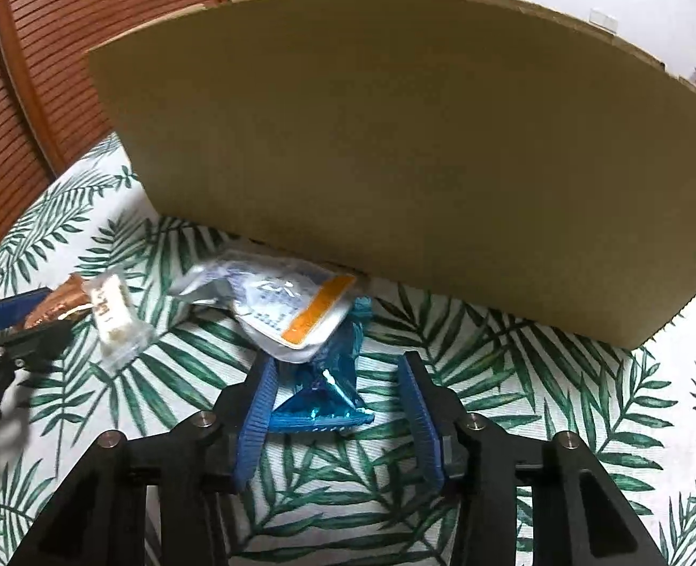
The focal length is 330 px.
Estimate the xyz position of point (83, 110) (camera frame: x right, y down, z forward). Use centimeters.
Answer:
(-60.0, -38.8, 48.9)

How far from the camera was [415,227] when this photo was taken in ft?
0.403

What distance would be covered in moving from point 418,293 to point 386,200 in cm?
5.4

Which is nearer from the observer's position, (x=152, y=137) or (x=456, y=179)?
(x=456, y=179)

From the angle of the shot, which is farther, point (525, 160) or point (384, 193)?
point (384, 193)

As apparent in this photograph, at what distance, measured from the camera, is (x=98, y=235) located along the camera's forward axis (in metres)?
0.189

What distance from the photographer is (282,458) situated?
0.361ft

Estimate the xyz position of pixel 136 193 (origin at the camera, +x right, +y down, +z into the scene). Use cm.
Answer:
(-16.8, -7.0, 21.6)

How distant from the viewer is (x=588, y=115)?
0.061 meters

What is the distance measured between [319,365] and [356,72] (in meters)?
0.098

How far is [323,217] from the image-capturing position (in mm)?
138

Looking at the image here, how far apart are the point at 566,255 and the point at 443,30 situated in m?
0.087

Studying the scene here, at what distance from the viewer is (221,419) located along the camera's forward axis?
7.8 cm

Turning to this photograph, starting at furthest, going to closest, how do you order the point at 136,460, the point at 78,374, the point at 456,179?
the point at 78,374
the point at 456,179
the point at 136,460

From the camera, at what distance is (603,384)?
0.117 m

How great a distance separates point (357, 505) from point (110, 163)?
0.354 meters

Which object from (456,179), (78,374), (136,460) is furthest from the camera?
(78,374)

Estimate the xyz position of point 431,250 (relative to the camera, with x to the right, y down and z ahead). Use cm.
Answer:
(3.4, -1.3, 13.0)

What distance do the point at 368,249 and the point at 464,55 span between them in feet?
0.307

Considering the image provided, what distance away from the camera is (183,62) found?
0.091m

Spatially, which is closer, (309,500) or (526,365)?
(309,500)

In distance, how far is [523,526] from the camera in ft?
0.285

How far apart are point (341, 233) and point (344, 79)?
72 millimetres
